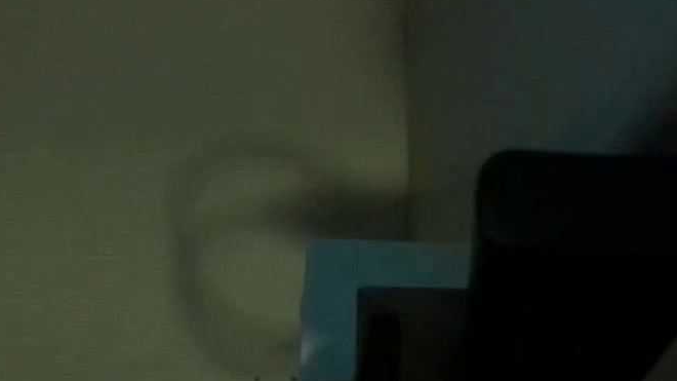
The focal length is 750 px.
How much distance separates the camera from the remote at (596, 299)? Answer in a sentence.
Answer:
From the viewpoint of this photo, the remote at (596, 299) is 14.3 centimetres away.
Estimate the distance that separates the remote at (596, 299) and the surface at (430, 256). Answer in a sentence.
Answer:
The vector from the remote at (596, 299) to the surface at (430, 256) has a length of 5.5 centimetres.
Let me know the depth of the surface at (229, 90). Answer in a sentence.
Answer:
In this image, the depth of the surface at (229, 90) is roughly 60.3 centimetres.
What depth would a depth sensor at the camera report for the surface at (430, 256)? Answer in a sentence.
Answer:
Relative to the camera, the surface at (430, 256) sits at a depth of 19.1 centimetres.
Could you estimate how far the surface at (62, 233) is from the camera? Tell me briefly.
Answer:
The depth of the surface at (62, 233) is 57.5 centimetres.
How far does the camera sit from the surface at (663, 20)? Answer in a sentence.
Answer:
From the look of it, the surface at (663, 20) is 14.0 centimetres from the camera.
